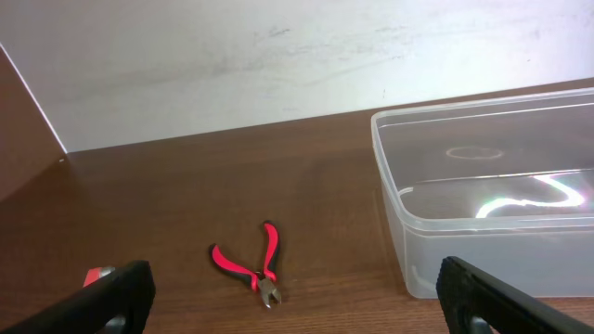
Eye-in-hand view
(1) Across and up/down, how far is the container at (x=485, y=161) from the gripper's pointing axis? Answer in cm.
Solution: To line the gripper up with the container at (x=485, y=161) in its own frame, it should move 22.7 cm right and 8.1 cm down.
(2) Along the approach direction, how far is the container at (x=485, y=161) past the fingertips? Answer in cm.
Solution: Along where the gripper points, the separation between its tips and the container is 25.9 cm.
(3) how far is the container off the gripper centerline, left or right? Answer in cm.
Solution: Laterally, the container lies away from the gripper tips by 22.7 cm right.
